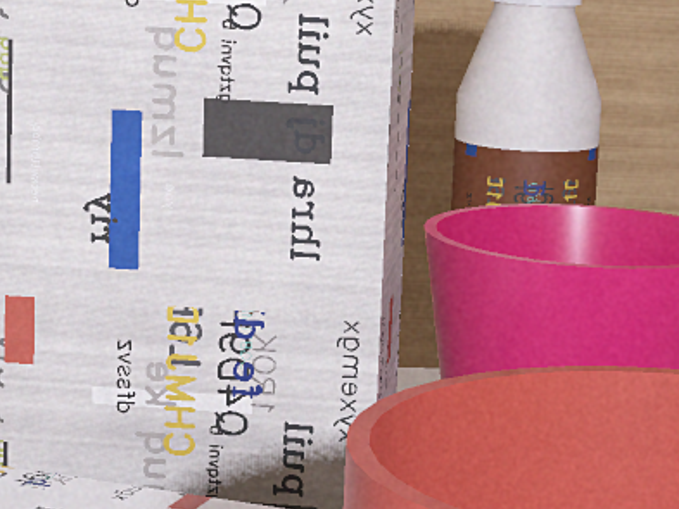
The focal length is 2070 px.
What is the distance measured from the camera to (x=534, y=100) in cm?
64.1

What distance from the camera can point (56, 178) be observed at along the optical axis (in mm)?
497

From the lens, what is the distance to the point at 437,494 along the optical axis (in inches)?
11.82

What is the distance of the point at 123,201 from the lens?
496 millimetres

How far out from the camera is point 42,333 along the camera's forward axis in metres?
0.51

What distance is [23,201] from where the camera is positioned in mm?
499

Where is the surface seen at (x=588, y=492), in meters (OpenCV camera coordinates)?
(0.038, 0.036, 0.313)

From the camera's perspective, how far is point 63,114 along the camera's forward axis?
1.620ft

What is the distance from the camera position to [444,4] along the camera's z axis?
3.157 feet

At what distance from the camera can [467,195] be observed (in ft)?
2.15
